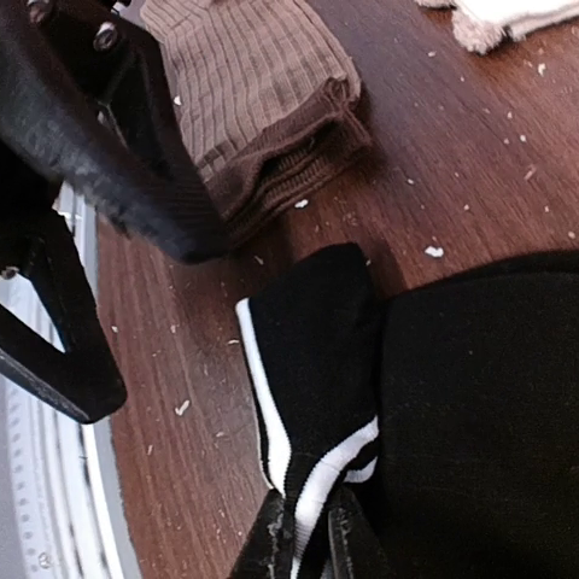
To slide the black sock @ (518, 398) to the nearest side edge of the photo, which way should it move, left or right?

right

Swinging the camera to the right, is the black sock @ (518, 398) lost from view earlier or later than the middle of the current shot?

later

If a depth image from this camera shows near things brighter, would the black sock @ (518, 398) appear darker than the brown ribbed sock @ (264, 109)?

no

Suppose one were moved onto the camera's line of sight to the other, both keeping their distances. Which of the brown ribbed sock @ (264, 109) or the black sock @ (518, 398) would do the blocking?

the black sock

